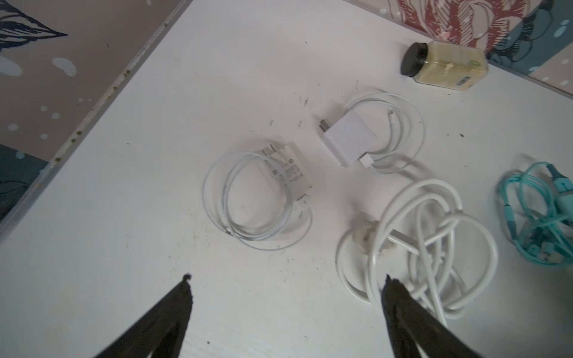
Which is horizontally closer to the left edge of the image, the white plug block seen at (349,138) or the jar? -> the white plug block
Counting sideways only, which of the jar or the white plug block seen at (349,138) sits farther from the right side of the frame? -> the white plug block
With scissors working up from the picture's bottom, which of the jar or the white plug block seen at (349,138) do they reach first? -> the white plug block
